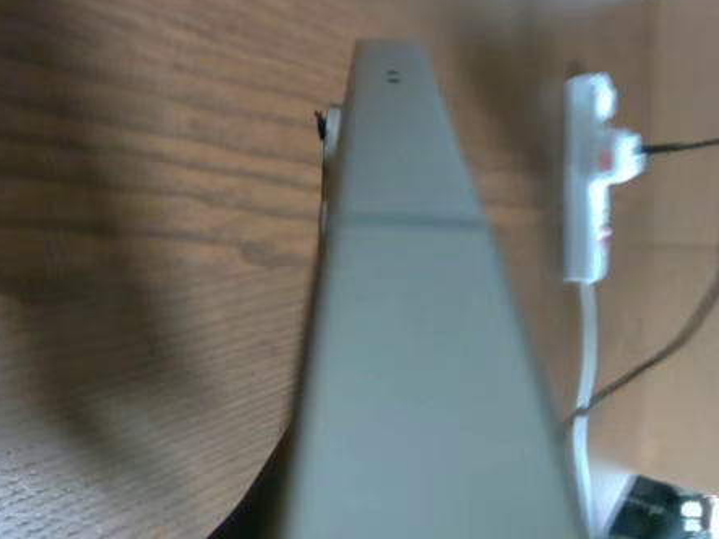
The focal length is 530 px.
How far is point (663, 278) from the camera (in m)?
0.870
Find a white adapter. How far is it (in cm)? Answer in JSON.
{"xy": [602, 148], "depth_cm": 49.4}
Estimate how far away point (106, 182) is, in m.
0.170
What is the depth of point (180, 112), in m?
0.190
